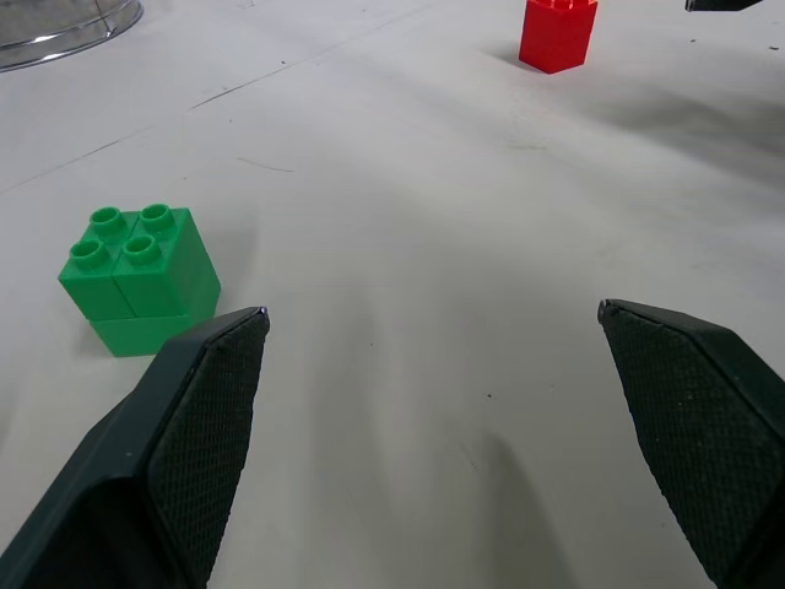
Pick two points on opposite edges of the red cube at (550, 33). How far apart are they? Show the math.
True size ≈ 3.9 cm
Endpoints: (523, 30), (588, 39)
Size in pixels = √((588 - 523)² + (39 - 30)²) = 66 px
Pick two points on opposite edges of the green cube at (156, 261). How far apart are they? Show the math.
True size ≈ 4.2 cm
Endpoints: (79, 311), (199, 234)
Size in pixels = √((199 - 79)² + (311 - 234)²) = 143 px
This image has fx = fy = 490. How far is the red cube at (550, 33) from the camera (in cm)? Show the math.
Distance = focal length · true size / size in pixels = 490 · 3.9 / 66 = 29.0 cm
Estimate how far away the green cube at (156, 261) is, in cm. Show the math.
Distance = focal length · true size / size in pixels = 490 · 4.2 / 143 = 14.4 cm
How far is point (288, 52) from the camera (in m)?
0.33
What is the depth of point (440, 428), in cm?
13.5
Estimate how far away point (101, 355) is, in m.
0.16
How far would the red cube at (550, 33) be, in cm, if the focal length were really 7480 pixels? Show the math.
Distance = focal length · true size / size in pixels = 7480 · 3.9 / 66 = 442.0 cm
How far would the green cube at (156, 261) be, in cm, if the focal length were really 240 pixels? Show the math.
Distance = focal length · true size / size in pixels = 240 · 4.2 / 143 = 7.0 cm
